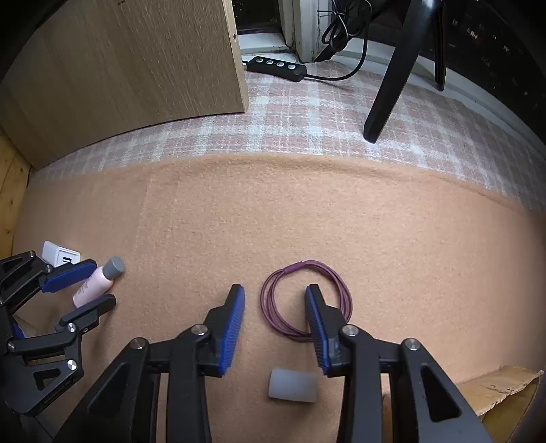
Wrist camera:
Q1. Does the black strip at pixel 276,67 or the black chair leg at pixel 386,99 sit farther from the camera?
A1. black strip

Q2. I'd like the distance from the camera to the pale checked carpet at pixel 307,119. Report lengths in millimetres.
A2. 161

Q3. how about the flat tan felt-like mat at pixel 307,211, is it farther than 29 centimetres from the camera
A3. no

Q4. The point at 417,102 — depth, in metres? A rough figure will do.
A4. 0.16

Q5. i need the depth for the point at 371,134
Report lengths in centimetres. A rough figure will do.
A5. 15

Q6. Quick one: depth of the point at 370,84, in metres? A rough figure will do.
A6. 0.17

